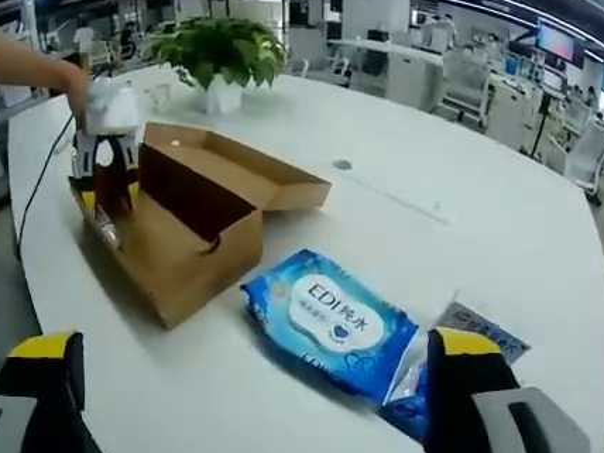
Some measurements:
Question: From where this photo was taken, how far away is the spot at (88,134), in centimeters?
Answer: 30.7

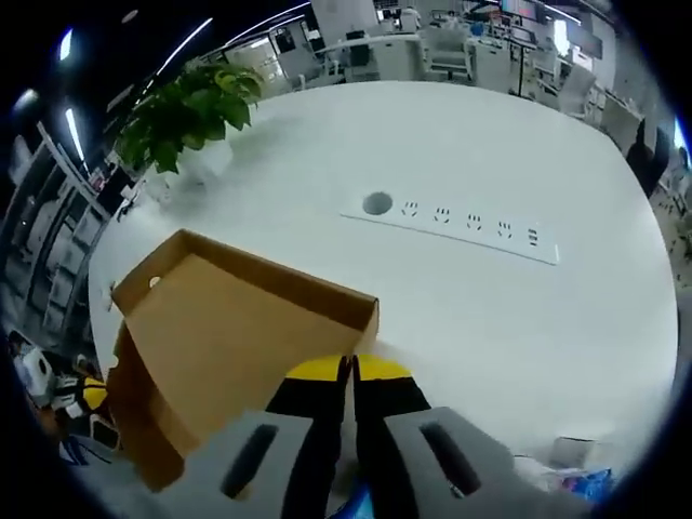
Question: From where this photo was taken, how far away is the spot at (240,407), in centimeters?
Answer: 12.7

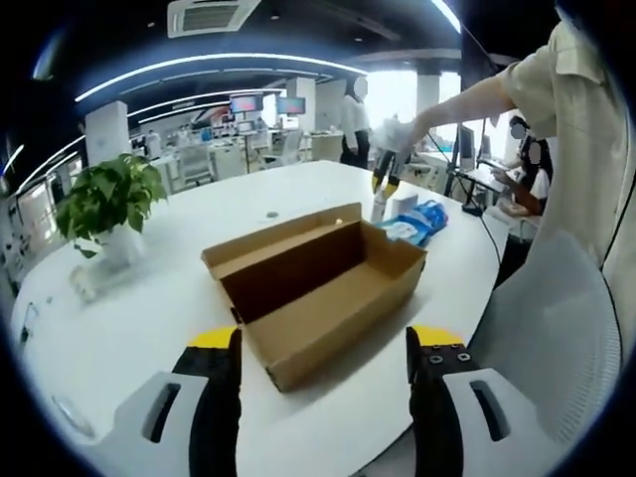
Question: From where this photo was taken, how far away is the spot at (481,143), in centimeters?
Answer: 143.1

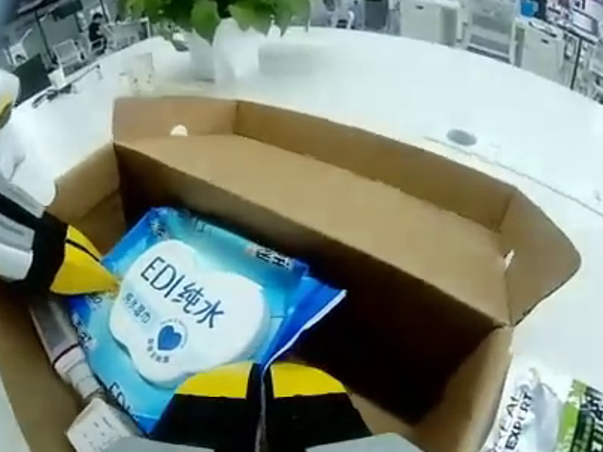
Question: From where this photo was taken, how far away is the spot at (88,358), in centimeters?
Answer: 14.1

